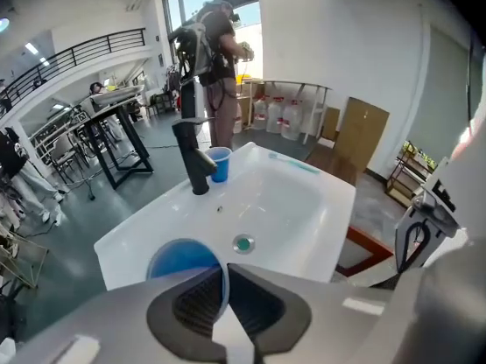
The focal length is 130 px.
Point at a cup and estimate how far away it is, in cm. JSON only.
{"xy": [219, 155], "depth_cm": 33.8}
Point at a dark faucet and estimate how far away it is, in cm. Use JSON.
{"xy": [189, 144], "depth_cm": 23.9}
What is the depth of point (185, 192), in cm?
34.0
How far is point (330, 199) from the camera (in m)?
0.29
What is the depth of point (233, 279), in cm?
9.2
